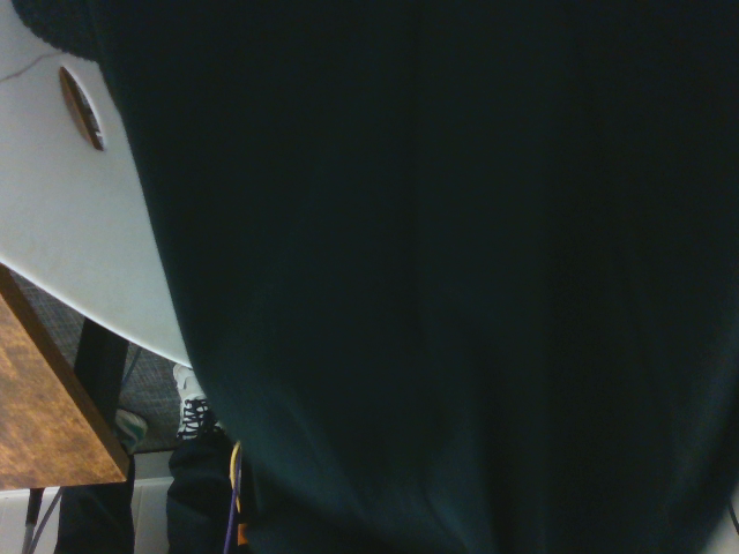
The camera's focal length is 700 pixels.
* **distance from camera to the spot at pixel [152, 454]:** 63.3 inches.
